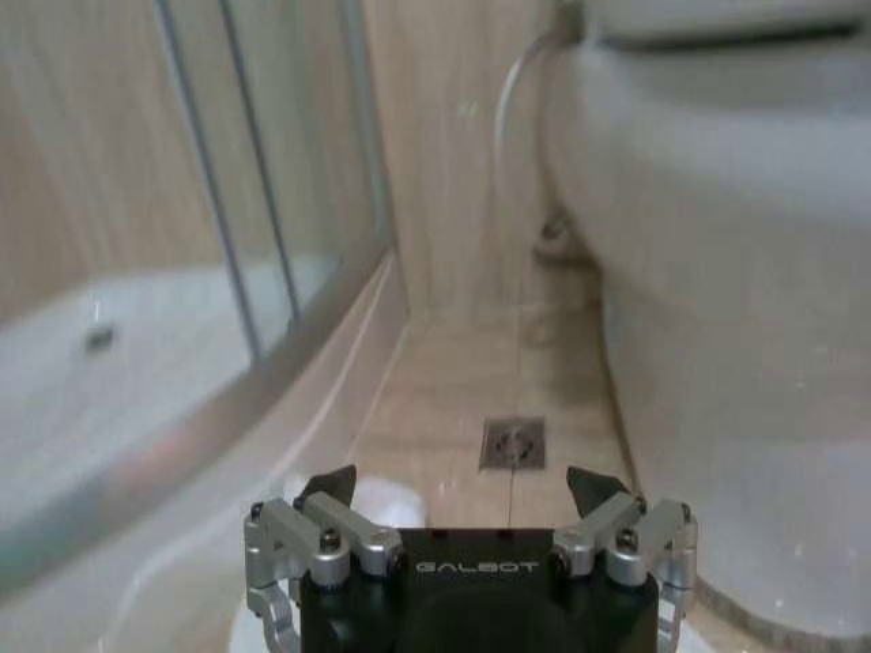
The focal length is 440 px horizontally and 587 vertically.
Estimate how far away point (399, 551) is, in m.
0.12
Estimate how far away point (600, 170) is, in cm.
38.2
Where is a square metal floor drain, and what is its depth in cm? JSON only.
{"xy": [512, 445], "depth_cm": 68.6}
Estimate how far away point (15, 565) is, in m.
0.43
